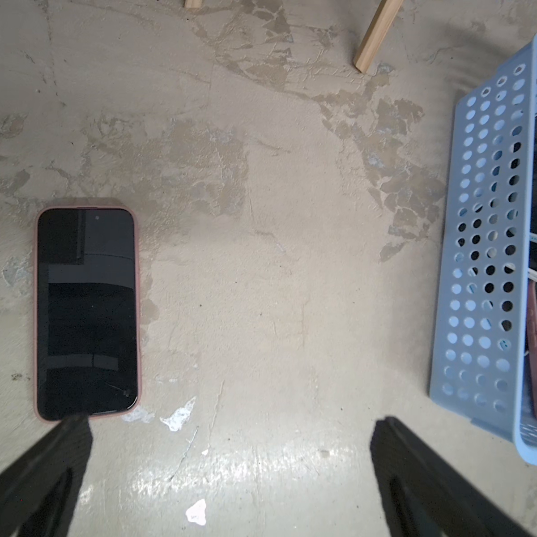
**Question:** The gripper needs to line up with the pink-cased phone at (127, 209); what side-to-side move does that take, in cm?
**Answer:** left: 8.5 cm

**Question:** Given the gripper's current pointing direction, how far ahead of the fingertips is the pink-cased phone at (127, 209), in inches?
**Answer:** 6.6 in

